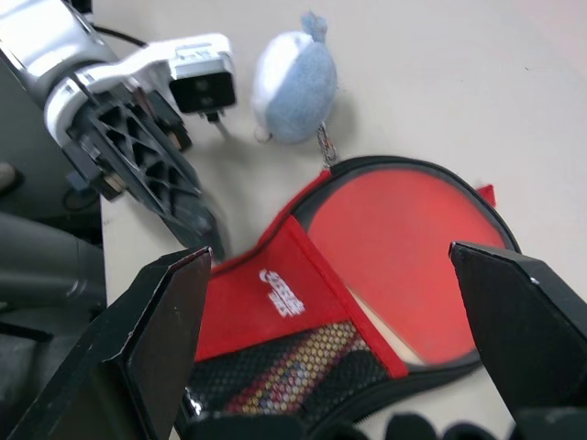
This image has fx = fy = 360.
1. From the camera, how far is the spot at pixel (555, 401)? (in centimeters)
6.3 cm
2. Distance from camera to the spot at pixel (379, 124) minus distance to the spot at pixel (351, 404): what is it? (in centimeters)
13.1 cm
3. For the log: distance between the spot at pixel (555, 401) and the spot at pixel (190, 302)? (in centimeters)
7.4 cm
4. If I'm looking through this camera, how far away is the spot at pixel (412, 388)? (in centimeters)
22.3 cm
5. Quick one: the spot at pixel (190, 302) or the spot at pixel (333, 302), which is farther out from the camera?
the spot at pixel (333, 302)
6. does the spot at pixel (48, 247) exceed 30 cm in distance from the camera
yes
